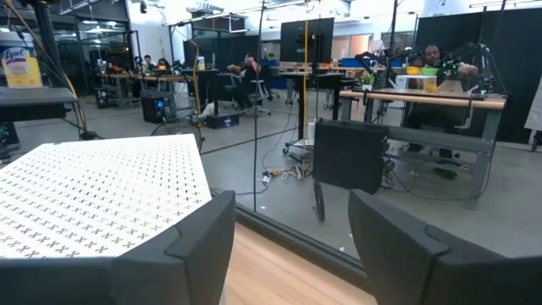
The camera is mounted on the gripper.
To be in line with the white perforated rack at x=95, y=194, the fingertips should slide 6.7 inches to the left.
The white perforated rack is at a depth of 9.8 inches.
